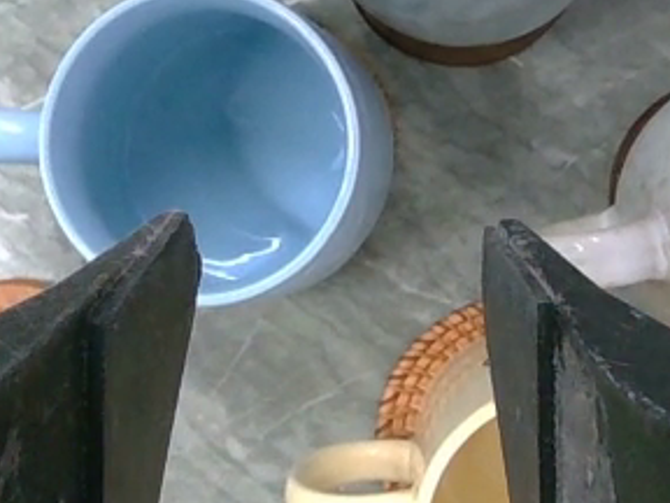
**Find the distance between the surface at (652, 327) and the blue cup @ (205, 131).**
about 25.9 cm

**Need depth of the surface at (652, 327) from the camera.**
about 9.6 cm

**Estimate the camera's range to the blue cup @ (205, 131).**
about 33.7 cm

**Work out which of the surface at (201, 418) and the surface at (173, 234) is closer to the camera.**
the surface at (173, 234)

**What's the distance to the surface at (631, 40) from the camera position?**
about 32.9 cm

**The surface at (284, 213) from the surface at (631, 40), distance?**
about 14.3 cm

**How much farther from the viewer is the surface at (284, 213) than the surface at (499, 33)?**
about 4.7 cm

